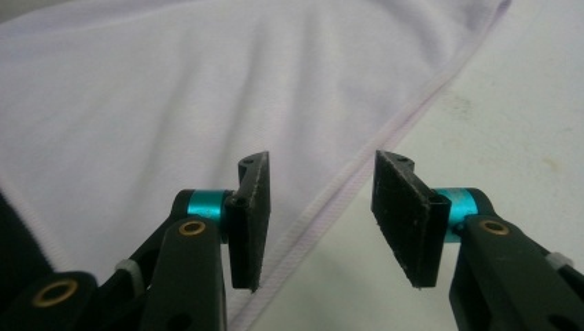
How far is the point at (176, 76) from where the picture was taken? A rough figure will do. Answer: 23 cm
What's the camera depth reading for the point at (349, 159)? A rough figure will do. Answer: 17 cm
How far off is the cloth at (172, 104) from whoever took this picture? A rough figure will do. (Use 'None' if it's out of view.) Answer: 21 cm
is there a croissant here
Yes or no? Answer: no
